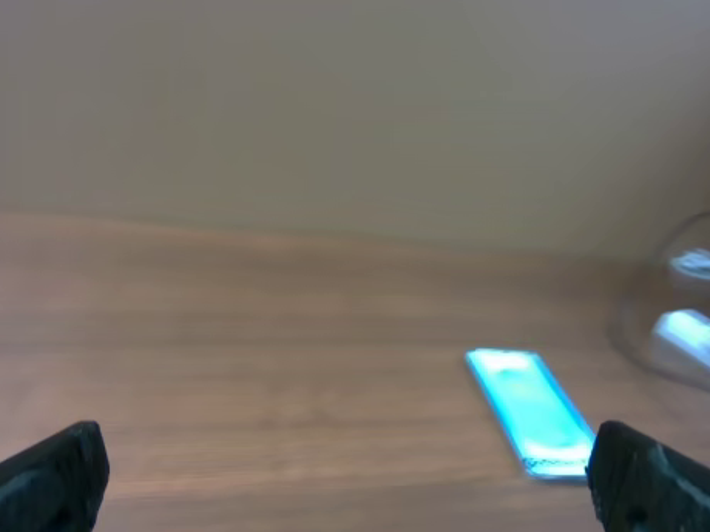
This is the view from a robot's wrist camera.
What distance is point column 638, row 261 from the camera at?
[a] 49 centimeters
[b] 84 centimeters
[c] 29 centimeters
[b] 84 centimeters
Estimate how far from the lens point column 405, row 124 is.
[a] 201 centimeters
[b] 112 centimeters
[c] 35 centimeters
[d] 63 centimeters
[d] 63 centimeters
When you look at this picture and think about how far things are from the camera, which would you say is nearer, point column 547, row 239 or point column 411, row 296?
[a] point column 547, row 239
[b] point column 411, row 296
[b] point column 411, row 296
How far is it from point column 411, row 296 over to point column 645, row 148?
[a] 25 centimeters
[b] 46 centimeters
[b] 46 centimeters
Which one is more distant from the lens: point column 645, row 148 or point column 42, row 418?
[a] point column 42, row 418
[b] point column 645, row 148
[b] point column 645, row 148
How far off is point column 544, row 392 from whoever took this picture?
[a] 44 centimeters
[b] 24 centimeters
[a] 44 centimeters
